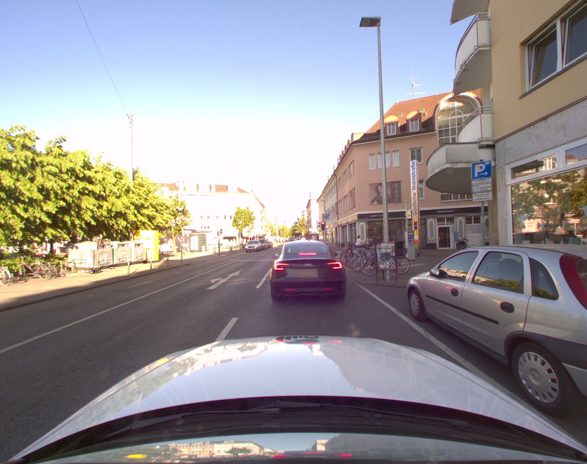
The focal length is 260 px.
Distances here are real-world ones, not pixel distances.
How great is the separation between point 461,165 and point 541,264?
7.51m

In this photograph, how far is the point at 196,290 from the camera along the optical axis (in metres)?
7.91

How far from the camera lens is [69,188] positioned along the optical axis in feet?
45.6

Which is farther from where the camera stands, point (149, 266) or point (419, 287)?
point (149, 266)

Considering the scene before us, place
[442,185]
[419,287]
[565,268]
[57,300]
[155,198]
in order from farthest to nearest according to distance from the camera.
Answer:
[155,198]
[442,185]
[57,300]
[419,287]
[565,268]

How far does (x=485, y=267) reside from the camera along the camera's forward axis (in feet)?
10.3

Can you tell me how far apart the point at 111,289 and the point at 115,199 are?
30.1 feet

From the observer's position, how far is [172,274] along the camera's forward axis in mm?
12961

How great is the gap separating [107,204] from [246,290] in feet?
43.0

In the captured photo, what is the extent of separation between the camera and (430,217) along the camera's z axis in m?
24.9

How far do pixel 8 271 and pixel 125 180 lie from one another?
31.8 ft

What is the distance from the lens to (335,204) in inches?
1663

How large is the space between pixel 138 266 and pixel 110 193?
4.89m

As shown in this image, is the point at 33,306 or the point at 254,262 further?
the point at 254,262

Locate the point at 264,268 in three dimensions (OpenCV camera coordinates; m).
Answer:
(-1.53, 1.86, 13.66)

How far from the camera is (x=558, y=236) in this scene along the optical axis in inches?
321

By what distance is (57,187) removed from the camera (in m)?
12.2

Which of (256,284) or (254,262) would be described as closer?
(256,284)

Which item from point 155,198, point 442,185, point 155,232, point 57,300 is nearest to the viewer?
point 57,300

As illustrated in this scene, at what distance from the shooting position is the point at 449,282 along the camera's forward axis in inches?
143

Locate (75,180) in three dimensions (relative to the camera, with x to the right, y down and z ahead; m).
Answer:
(-12.08, -2.80, 14.57)

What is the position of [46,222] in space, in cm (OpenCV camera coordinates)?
(-1174, -45, 1247)

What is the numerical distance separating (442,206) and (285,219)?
4352 centimetres
